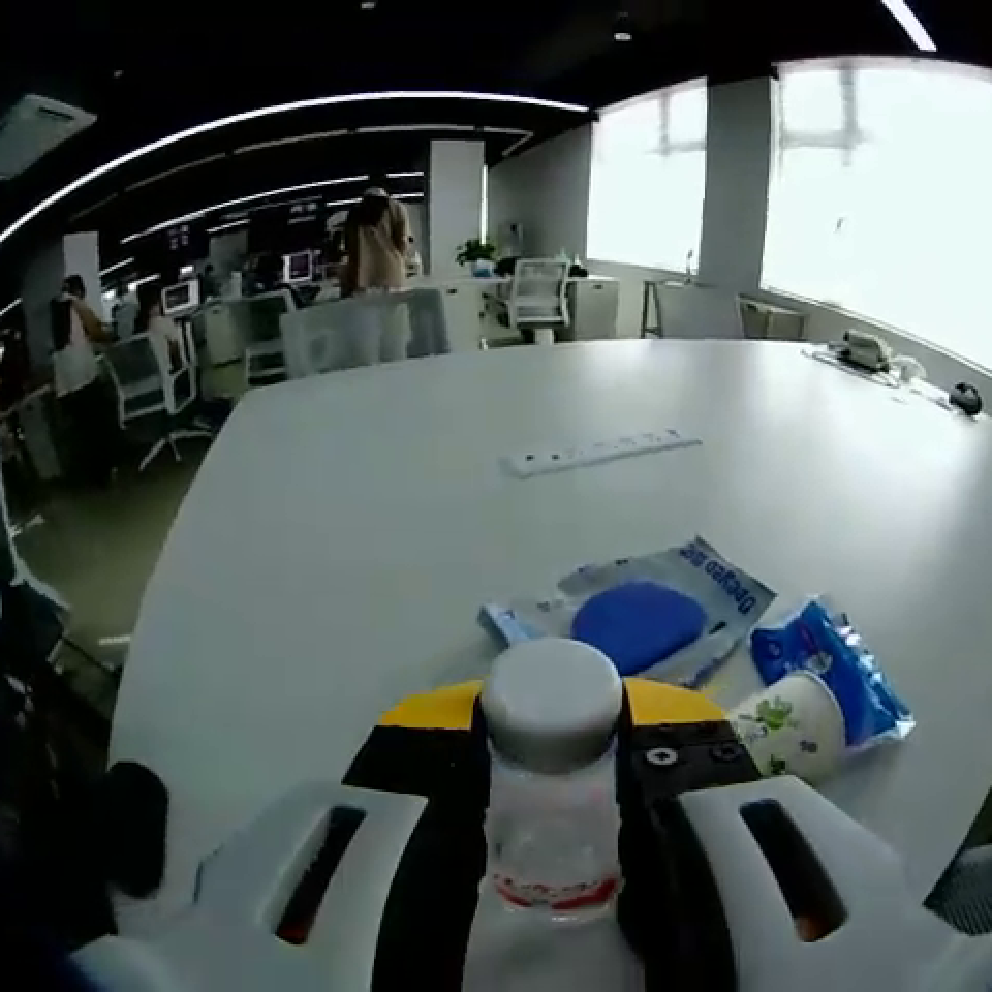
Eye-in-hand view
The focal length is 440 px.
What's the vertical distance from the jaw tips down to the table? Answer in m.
Approx. 0.151 metres
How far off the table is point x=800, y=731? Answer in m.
Approx. 0.059 metres
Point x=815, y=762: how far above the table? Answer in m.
Approx. 0.047 metres
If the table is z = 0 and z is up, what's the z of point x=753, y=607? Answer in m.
Approx. 0.016 metres
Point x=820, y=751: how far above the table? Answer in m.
Approx. 0.051 metres
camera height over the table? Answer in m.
Approx. 0.260 metres
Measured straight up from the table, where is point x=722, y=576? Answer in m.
Approx. 0.019 metres
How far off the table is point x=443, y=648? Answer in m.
Approx. 0.000 metres
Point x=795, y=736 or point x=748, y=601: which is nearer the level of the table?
Point x=748, y=601
